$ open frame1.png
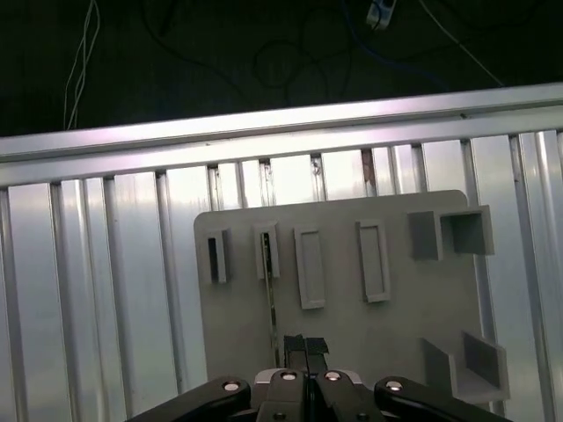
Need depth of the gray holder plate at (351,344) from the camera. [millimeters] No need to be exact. 256 millimetres
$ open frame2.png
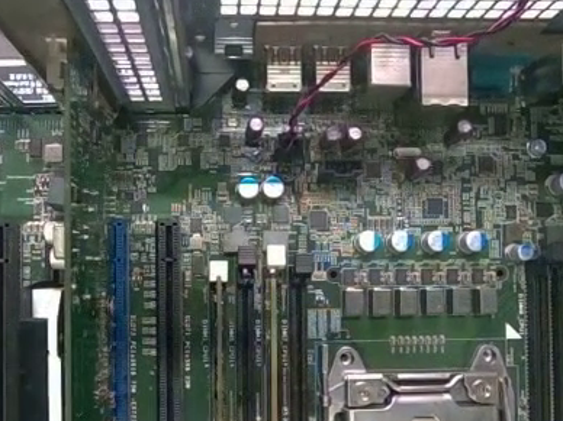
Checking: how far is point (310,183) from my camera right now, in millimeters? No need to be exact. 227 millimetres
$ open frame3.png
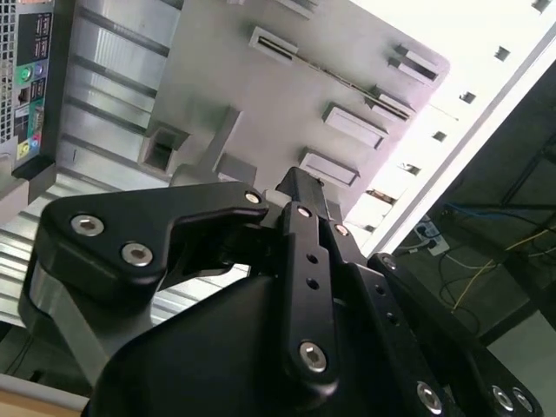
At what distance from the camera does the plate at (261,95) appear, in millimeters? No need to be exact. 302 millimetres
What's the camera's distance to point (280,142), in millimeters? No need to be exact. 324 millimetres
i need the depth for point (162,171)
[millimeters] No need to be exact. 305 millimetres
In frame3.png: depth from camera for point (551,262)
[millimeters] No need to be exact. 1383 millimetres
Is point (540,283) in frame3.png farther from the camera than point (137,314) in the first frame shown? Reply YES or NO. YES
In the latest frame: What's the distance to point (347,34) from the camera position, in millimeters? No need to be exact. 273 millimetres
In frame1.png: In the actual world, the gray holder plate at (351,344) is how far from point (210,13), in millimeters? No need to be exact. 1174 millimetres
